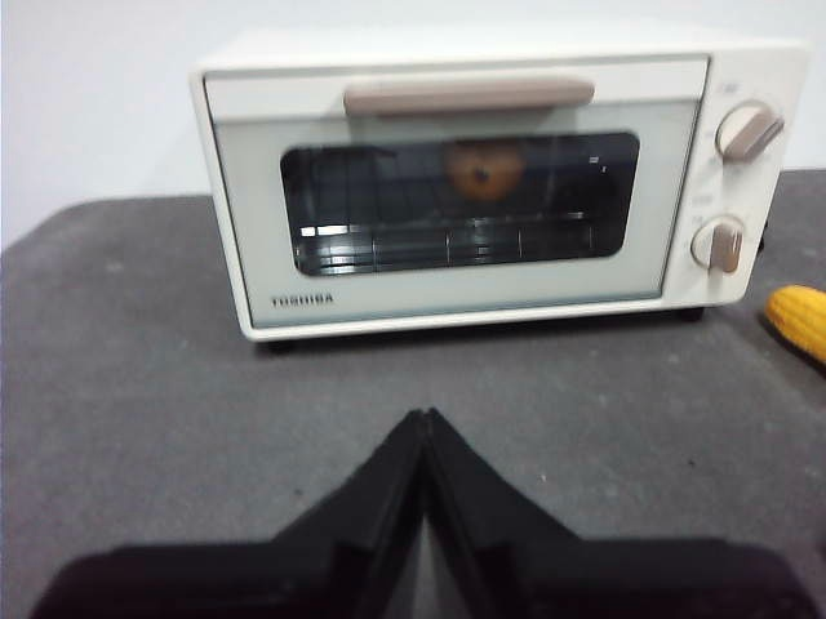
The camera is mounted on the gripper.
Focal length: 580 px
- How far are you from the bar handle at (467, 94)? Measure from the fingertips.
A: 240 millimetres
B: 146 millimetres
- A: 240 millimetres
- Where is the potato at (484, 169) relative to my fingertips, in my own frame?
A: 37 millimetres to the left, then 26 millimetres down, then 265 millimetres forward
B: 37 millimetres to the right, then 26 millimetres down, then 265 millimetres forward
C: 37 millimetres to the left, then 26 millimetres up, then 265 millimetres forward
D: 37 millimetres to the right, then 26 millimetres up, then 265 millimetres forward
- D: 37 millimetres to the right, then 26 millimetres up, then 265 millimetres forward
